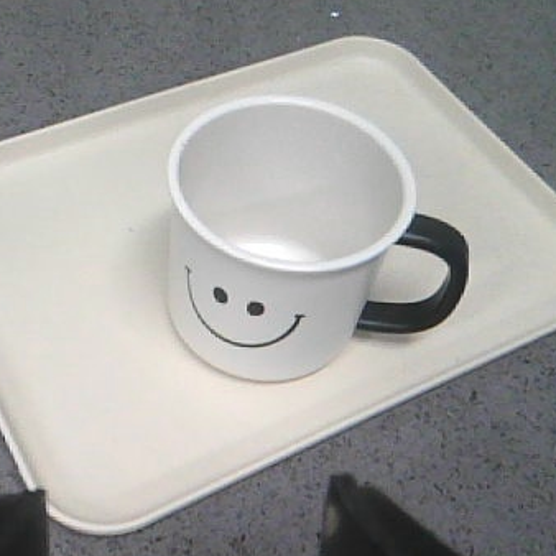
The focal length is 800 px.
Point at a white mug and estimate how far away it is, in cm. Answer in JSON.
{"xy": [291, 191], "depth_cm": 35.8}
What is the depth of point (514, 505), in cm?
33.2
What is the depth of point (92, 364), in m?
0.358
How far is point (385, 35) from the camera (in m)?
0.508
